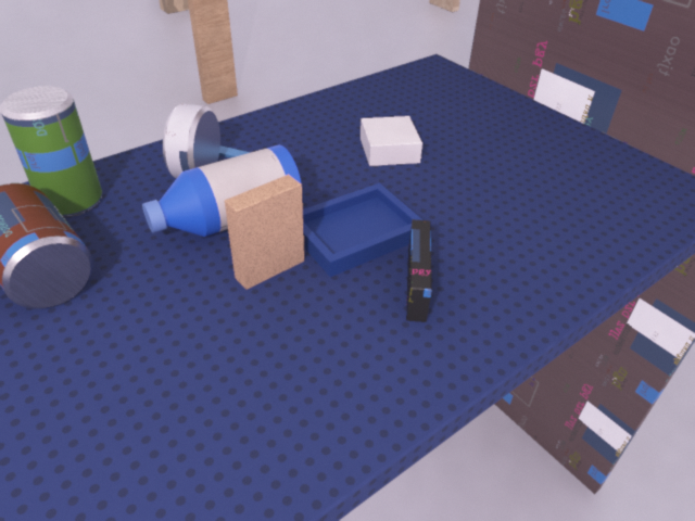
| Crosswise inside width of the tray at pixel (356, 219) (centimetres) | 6.9 cm |
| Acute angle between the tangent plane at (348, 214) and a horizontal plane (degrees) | 1 degree |
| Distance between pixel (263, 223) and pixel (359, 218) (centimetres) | 13.9 cm |
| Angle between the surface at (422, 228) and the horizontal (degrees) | 0 degrees |
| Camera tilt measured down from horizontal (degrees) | 42 degrees |
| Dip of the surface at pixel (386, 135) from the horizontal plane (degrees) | 0 degrees |
